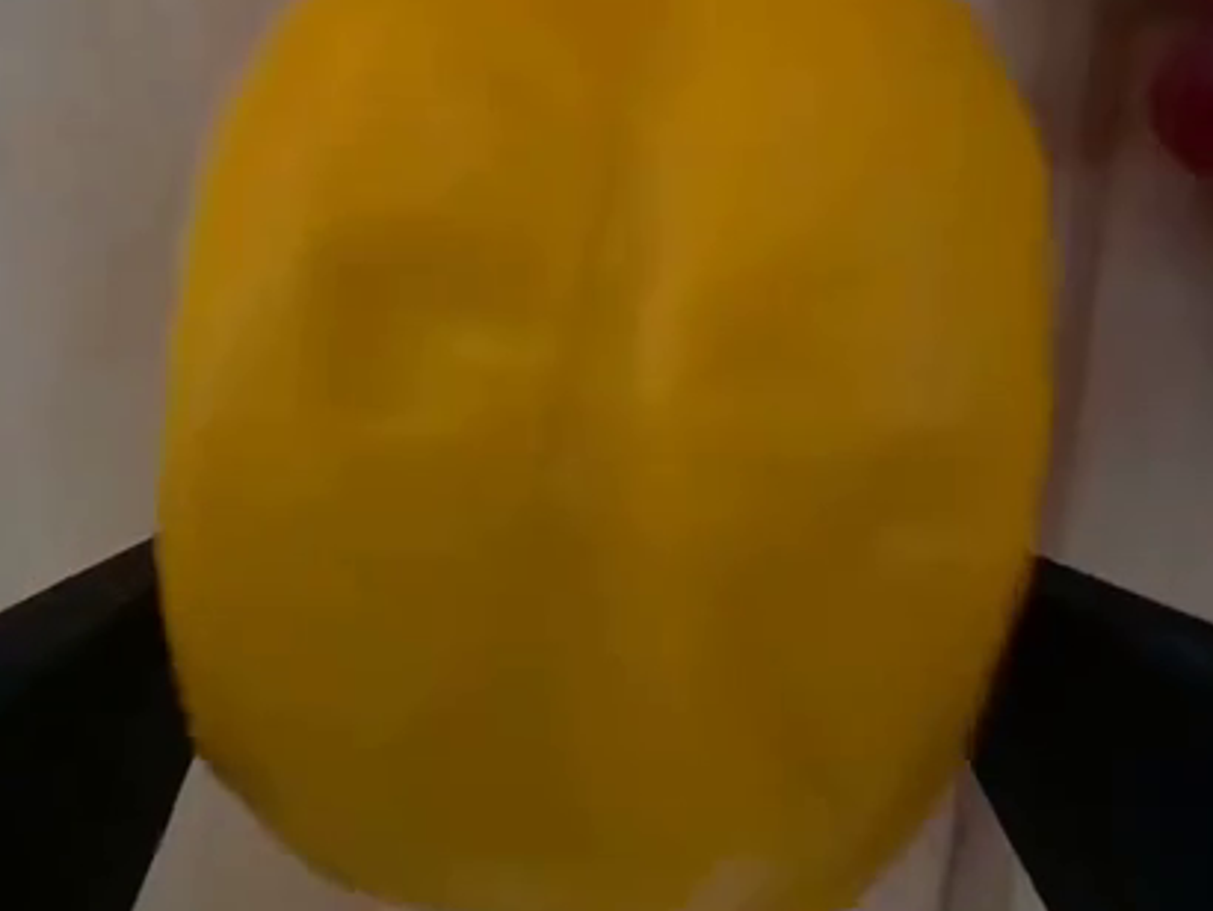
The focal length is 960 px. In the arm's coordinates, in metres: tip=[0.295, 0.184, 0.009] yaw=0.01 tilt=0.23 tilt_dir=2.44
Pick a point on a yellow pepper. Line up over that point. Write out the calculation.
Yellow pepper: at (602, 424)
Where the gripper would land: (592, 570)
Offset right in the image: about 0.004 m
Offset up in the image: about 0.025 m
Image right, in the arm's axes = (cos(yaw), sin(yaw)) = (cos(0.01), sin(0.01)) = (1.000, 0.010)
Image up, in the arm's axes = (-sin(yaw), cos(yaw)) = (-0.010, 1.000)
Move = offset right * image right + offset up * image up = 0.004 * (1.000, 0.010) + 0.025 * (-0.010, 1.000) = (0.004, 0.025) m
New position = tip + move = (0.295, 0.184) + (0.004, 0.025) = (0.299, 0.209) m
Distance to move = sqrt(0.004^2 + 0.025^2) = 0.025 m
Lined up before moving (within 0.02 m)? 0.025 >= 0.02, so no
